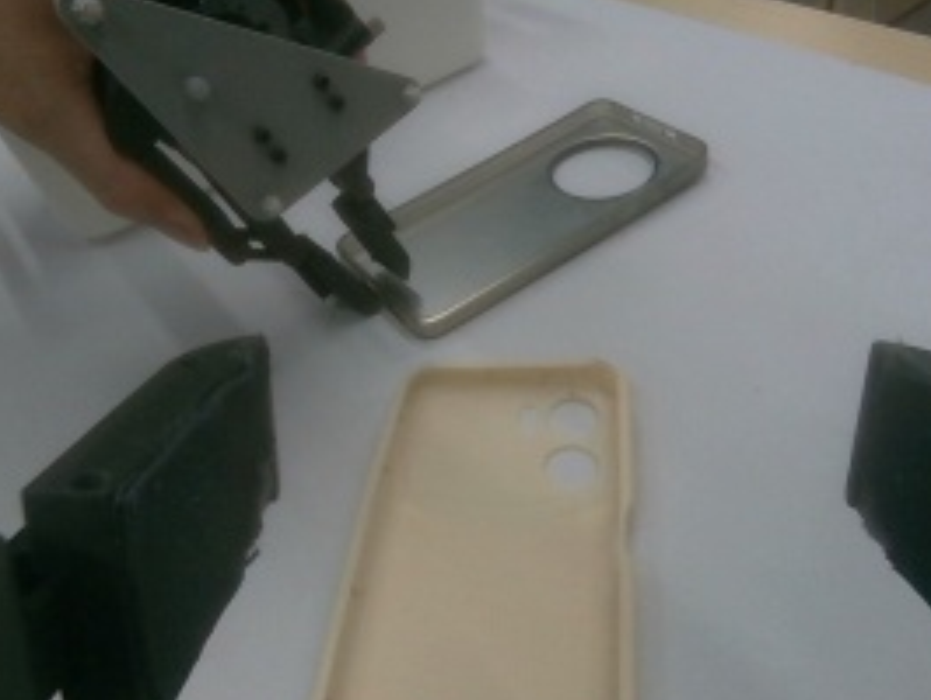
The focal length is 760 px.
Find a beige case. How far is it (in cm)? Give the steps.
Location: (481, 642)
Edges: (355, 554), (624, 554)
Apparent size = 624 - 355 = 269 px
Real size ~ 8.1 cm
Depth = focal length * real size / apparent size = 760 * 8.1 / 269 = 22.9 cm
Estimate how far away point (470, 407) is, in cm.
27.2
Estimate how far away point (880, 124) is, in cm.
37.0
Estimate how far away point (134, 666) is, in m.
0.066
